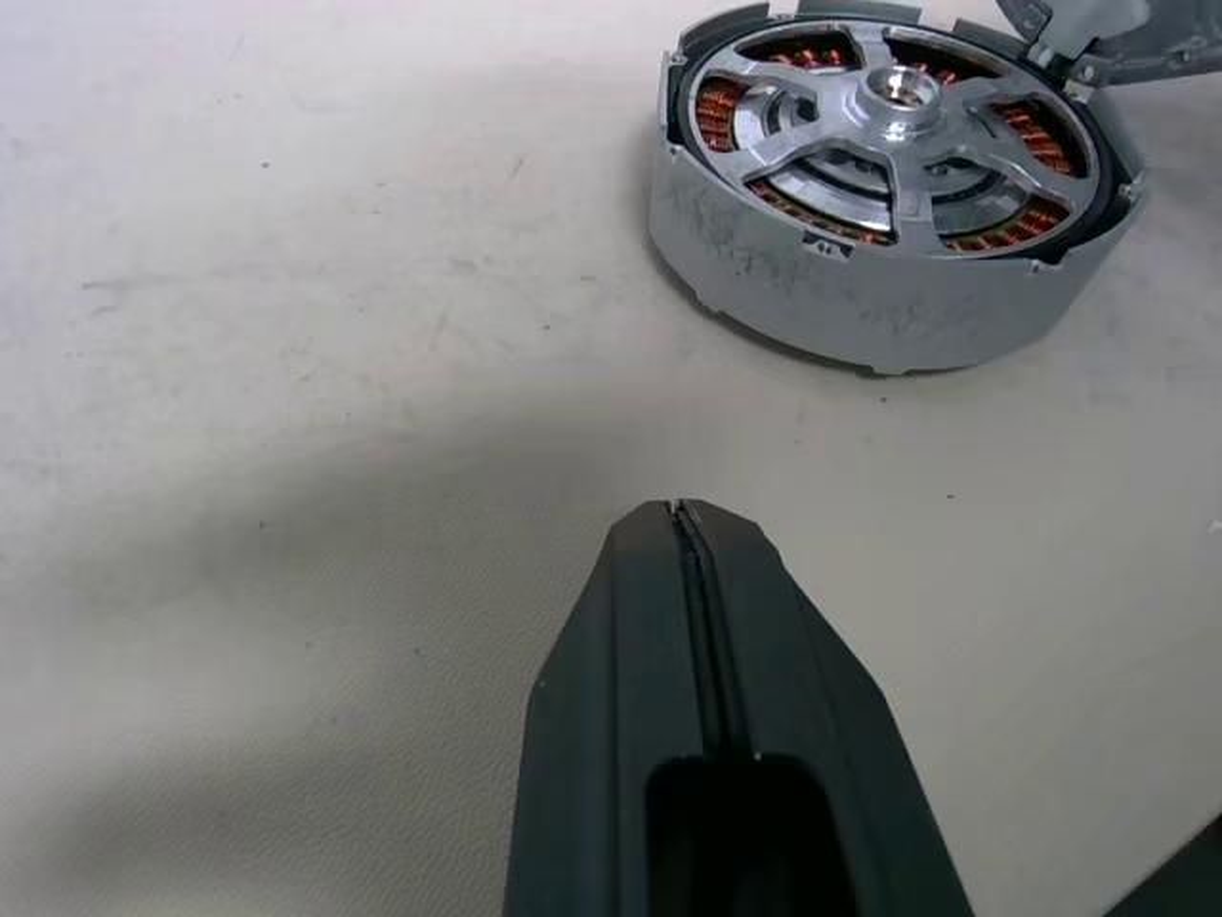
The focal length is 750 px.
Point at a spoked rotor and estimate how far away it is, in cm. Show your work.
Pixel: (888, 119)
Endpoints: (692, 78), (1096, 194)
Apparent size = sqrt((1096 - 692)**2 + (194 - 78)**2) = 420 px
Actual size ~ 8.0 cm
Distance = focal length * actual size / apparent size = 750 * 8.0 / 420 = 14.3 cm
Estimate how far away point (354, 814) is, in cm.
9.1
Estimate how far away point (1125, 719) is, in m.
0.103
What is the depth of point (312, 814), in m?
0.091
